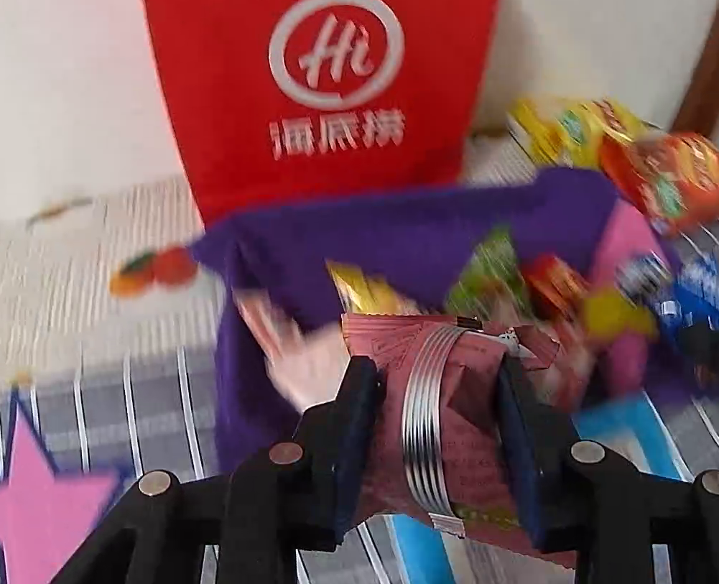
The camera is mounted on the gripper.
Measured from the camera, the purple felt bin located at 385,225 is 341 mm away.
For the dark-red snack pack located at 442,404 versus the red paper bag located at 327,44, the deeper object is the red paper bag.
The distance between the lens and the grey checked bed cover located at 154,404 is 267 mm.
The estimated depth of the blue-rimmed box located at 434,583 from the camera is 161 mm.
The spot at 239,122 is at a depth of 273 mm.
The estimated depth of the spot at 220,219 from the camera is 336 mm.
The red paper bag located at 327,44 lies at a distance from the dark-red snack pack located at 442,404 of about 228 mm.
